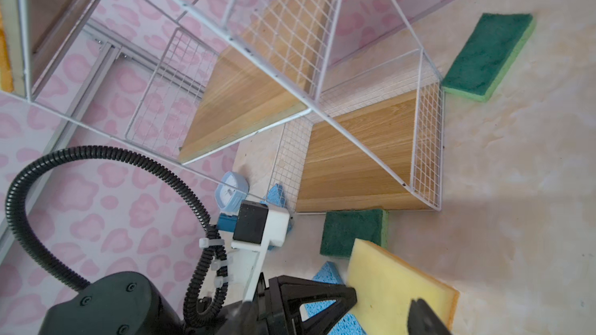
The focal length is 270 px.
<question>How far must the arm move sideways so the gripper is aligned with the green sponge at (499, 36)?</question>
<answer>23.0 cm to the right</answer>
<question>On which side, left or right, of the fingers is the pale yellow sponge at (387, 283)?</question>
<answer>Right</answer>
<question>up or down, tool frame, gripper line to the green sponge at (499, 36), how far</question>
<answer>6.7 cm up</answer>
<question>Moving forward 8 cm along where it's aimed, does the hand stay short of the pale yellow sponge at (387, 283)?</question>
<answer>Yes</answer>
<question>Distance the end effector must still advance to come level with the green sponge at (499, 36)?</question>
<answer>34.2 cm</answer>
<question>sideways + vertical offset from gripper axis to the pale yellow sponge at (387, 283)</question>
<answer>5.1 cm to the right, 11.3 cm down</answer>
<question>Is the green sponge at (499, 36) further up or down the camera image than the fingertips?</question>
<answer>Up</answer>
